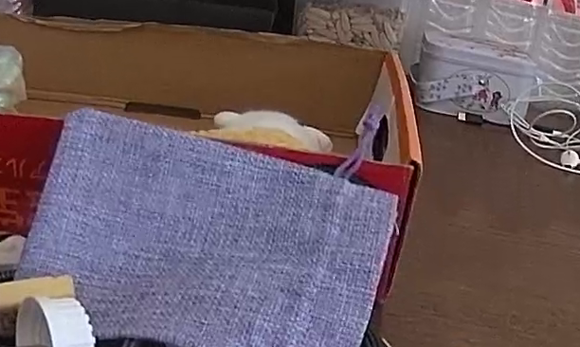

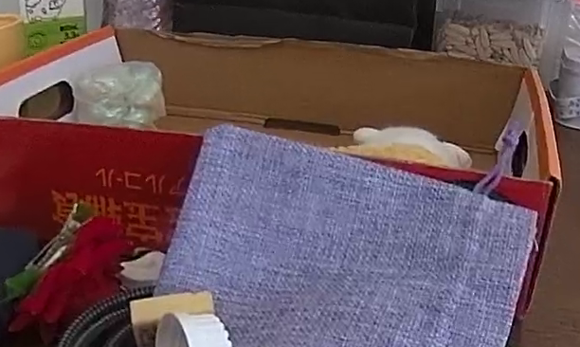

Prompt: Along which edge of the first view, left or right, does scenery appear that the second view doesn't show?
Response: Right

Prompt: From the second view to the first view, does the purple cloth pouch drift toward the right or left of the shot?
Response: Left

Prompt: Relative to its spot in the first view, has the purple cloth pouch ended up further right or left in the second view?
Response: Right

